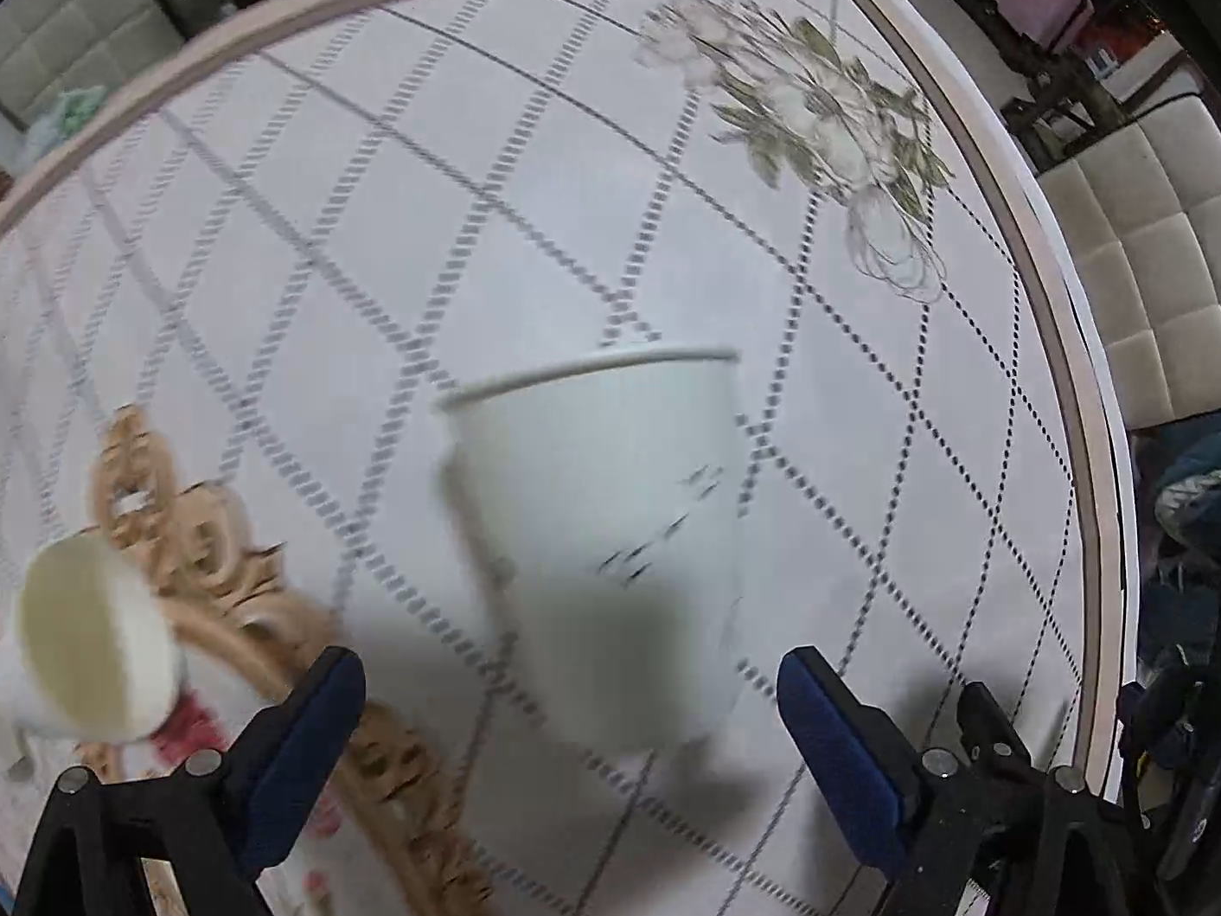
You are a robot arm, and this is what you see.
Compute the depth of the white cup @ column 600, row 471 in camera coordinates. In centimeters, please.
Approximately 10cm.
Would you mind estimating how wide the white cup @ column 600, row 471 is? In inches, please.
Approximately 2in.
